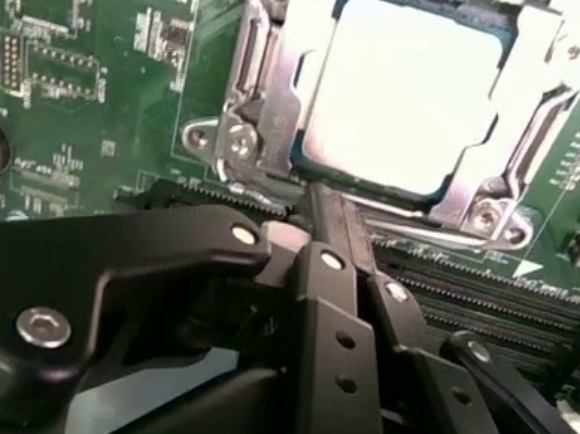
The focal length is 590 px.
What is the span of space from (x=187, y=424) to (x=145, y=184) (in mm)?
115

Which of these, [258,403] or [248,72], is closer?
[258,403]

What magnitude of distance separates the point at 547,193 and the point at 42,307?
13.8 centimetres

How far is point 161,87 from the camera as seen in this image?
163mm

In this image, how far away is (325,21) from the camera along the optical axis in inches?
5.64

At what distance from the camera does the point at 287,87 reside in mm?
152

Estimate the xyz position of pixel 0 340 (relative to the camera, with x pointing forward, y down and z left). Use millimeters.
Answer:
(67, 14, 34)

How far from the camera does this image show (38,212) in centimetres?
18.9

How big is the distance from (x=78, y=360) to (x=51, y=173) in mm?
124

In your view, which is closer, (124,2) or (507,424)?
(507,424)

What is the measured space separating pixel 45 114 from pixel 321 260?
0.331 feet

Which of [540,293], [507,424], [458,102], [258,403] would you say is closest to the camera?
[258,403]

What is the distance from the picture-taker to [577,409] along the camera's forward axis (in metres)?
0.178

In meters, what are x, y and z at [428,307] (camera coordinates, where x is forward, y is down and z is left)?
(0.186, 0.029, -0.044)

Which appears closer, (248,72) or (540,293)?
(248,72)

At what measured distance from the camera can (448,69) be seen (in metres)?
0.144

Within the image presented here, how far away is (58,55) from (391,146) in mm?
93

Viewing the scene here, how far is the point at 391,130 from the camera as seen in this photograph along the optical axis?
0.502 ft

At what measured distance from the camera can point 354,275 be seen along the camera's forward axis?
0.120 meters

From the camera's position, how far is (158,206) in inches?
6.56

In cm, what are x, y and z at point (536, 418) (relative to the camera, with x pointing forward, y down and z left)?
(10.6, 3.7, -4.5)

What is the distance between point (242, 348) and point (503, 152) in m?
0.087

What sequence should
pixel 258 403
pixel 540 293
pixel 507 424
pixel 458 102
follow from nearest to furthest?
pixel 258 403, pixel 507 424, pixel 458 102, pixel 540 293
